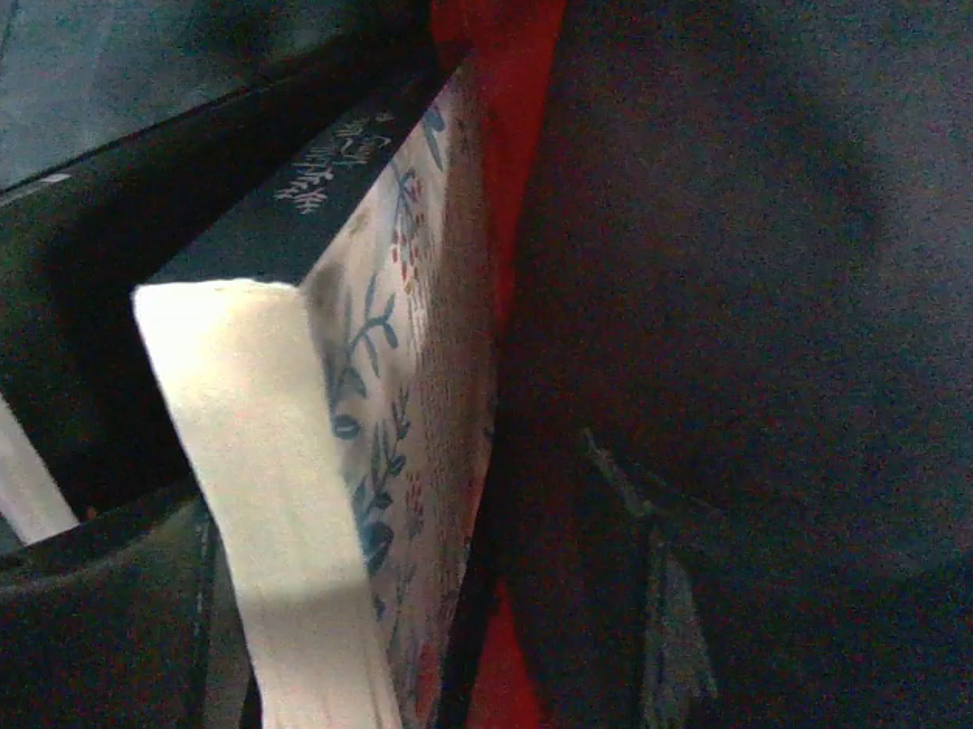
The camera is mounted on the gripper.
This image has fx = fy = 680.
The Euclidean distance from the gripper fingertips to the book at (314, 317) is 7.5 centimetres.
